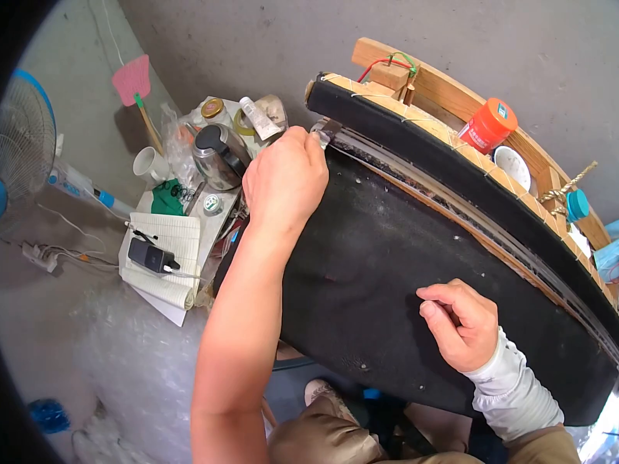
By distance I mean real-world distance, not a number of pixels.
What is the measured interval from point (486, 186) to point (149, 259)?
619 millimetres

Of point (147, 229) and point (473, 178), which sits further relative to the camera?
point (147, 229)

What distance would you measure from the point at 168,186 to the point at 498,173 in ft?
2.195

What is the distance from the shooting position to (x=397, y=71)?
191 millimetres

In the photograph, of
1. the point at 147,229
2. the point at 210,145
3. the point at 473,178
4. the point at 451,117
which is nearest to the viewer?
the point at 473,178

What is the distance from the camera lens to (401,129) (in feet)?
0.634

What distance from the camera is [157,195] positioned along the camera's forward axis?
21.43 inches

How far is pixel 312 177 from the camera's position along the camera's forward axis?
213 mm

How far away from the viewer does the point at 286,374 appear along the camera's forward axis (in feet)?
1.751

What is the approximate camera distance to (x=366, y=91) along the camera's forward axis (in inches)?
7.82

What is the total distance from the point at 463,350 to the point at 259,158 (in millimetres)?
274

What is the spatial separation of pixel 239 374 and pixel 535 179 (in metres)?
0.469

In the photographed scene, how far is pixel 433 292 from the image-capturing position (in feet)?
0.654

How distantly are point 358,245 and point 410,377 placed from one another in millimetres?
169

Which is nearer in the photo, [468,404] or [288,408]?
[468,404]

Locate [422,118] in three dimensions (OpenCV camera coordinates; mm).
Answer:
(105, -110, 190)

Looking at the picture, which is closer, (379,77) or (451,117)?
(379,77)

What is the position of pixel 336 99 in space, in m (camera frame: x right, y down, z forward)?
(0.022, -0.129, 0.205)

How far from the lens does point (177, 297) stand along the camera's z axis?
0.481 meters

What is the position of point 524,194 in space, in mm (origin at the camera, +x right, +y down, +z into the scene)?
(217, -38, 165)

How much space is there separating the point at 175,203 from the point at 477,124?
24.88 inches

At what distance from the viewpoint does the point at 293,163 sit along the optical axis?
21.0cm

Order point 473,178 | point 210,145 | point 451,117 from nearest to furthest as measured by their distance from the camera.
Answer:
point 473,178 → point 451,117 → point 210,145
